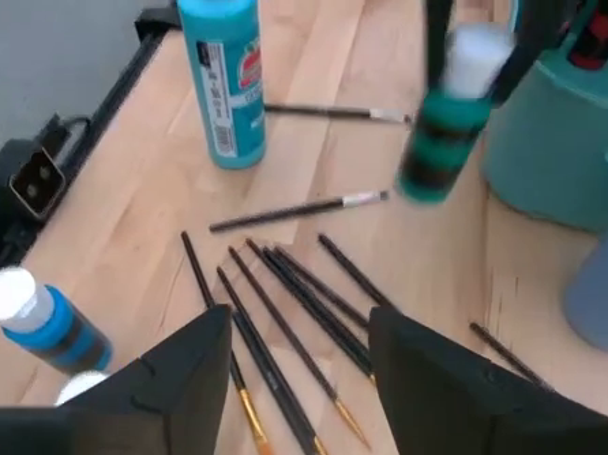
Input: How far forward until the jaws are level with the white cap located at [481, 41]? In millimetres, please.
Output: 111 mm
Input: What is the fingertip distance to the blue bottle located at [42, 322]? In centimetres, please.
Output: 16.8 cm
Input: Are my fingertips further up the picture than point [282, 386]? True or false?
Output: true
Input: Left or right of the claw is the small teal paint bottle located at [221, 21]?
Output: left
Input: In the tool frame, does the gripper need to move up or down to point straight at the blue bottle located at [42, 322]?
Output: down
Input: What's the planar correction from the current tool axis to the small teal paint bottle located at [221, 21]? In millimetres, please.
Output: left 38 mm, up 90 mm
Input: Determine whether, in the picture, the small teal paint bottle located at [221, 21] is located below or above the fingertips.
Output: above
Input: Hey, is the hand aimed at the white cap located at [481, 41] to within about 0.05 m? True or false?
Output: false
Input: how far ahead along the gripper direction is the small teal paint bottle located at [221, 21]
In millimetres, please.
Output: 195 mm
